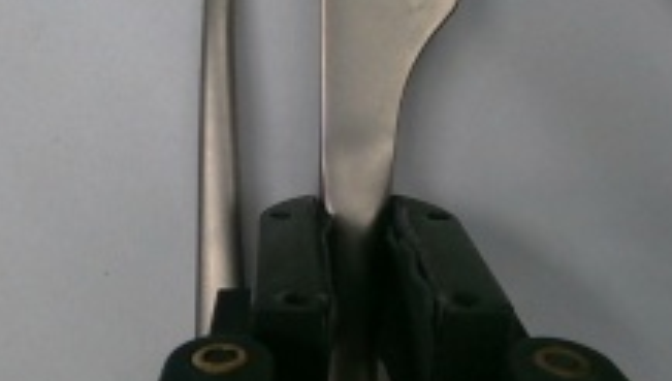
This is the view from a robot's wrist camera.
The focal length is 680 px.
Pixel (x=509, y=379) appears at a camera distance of 0.07 meters.
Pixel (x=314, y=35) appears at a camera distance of 0.11 meters.
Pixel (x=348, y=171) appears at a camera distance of 0.09 meters.
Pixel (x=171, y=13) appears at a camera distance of 0.11 meters.
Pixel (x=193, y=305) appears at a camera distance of 0.11 meters.
